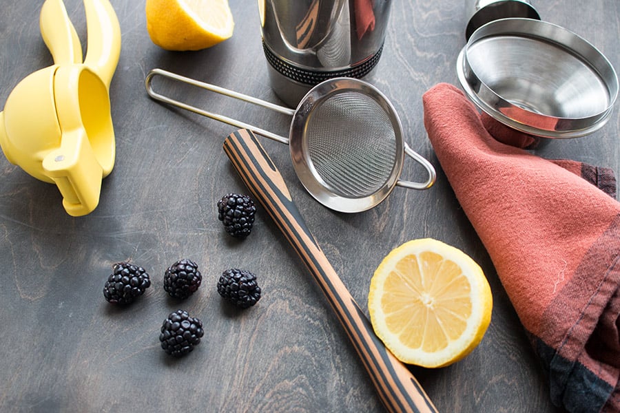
Along the viewing direction, how far away is the halved lemon at (430,303)? (Unit: centimeters) Write numbers in words. Answer: Forty-five centimetres.
Work out how far the strainer mesh basket at (351,143) is from the blackberry at (125,283). (Unit: centimeters) Write numbers in words. Answer: Fifteen centimetres.
Does the gap between the lens and point (581,352) exceed 90 centimetres? (yes/no) Answer: No.
What's the z-distance of the blackberry at (125,283) from the camera? (Unit: centimeters) Write numbers in words. Answer: Forty-seven centimetres.
How far is it from the halved lemon at (430,303) over to the fine mesh strainer at (333,141)? (Unit: centimeters) Write numbers in words. Answer: Twelve centimetres.
